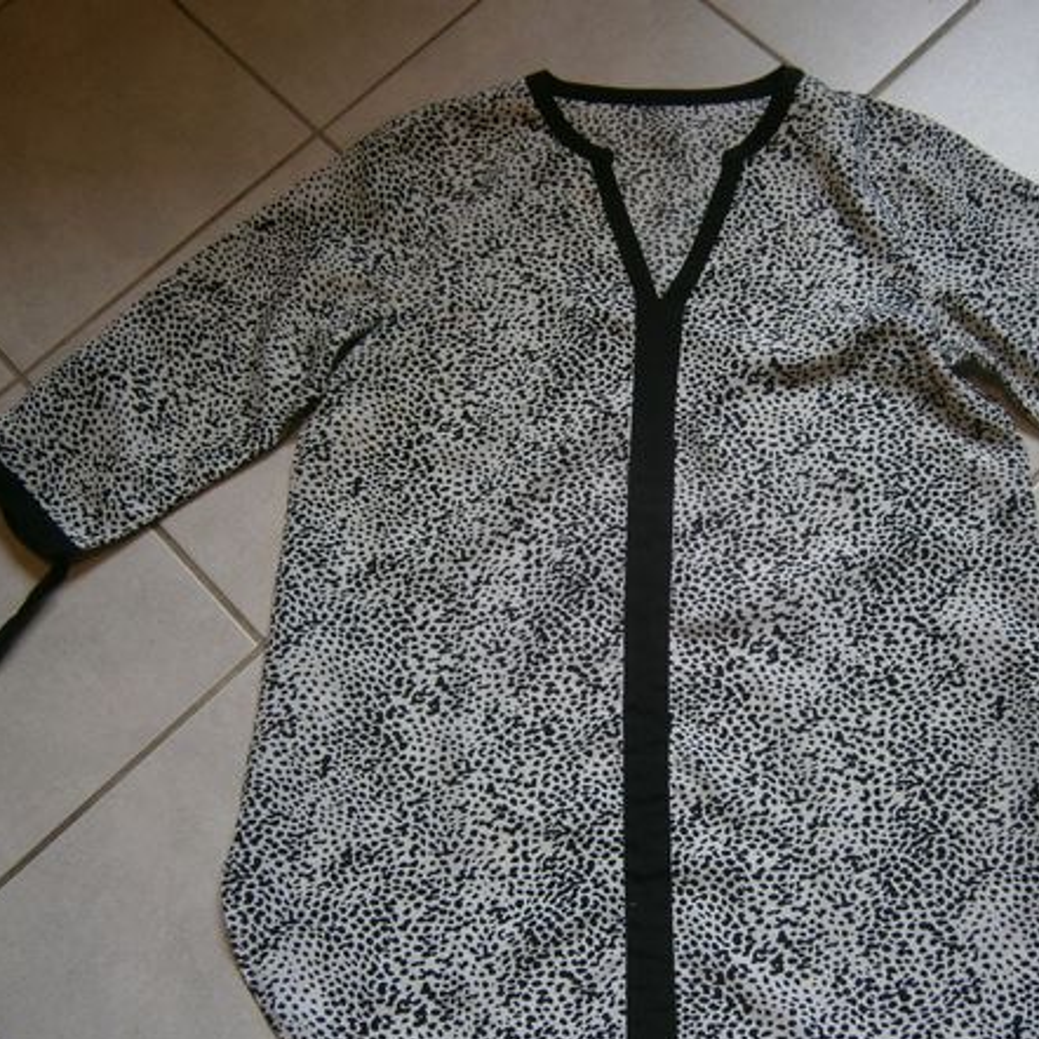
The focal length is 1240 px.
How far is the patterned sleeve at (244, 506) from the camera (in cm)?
96.7
